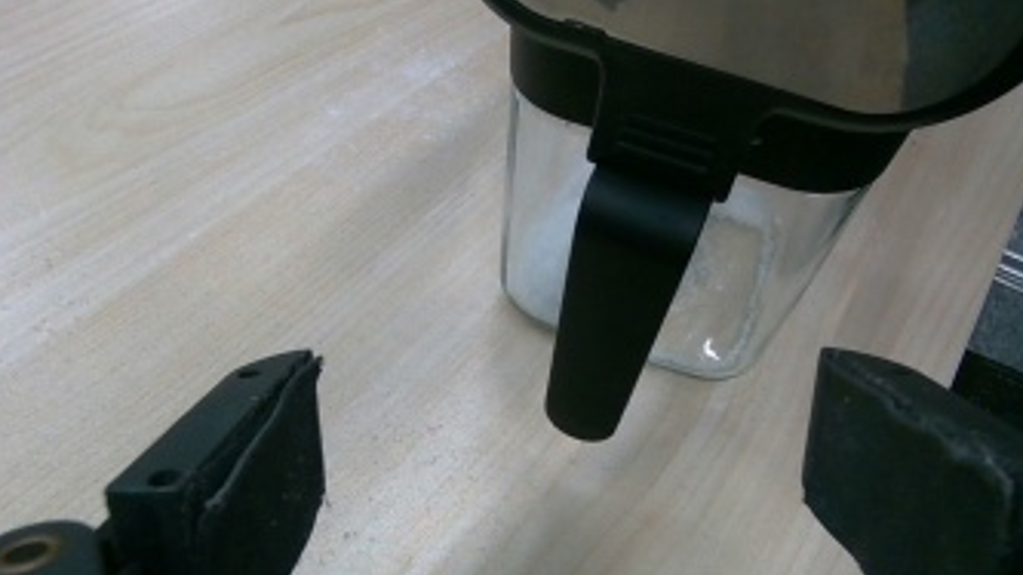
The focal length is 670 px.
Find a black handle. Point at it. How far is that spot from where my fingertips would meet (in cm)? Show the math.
Where the fingertips would meet: pixel (570, 382), depth ≈ 11.4 cm
Black handle: pixel (640, 216), depth ≈ 9.9 cm
Ahead = object depth - fingertip depth = 9.9 - 11.4 = -1.5 cm
Right of the fingertips ≈ 0.9 cm
Down from the fingertips ≈ -2.5 cm
Distance = √(ahead² + right² + down²) = √((-1.5)² + 0.9² + (-2.5)²) = 3.1 cm
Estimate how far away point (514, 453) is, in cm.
15.9
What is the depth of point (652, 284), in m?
0.103
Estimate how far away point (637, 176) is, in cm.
9.8
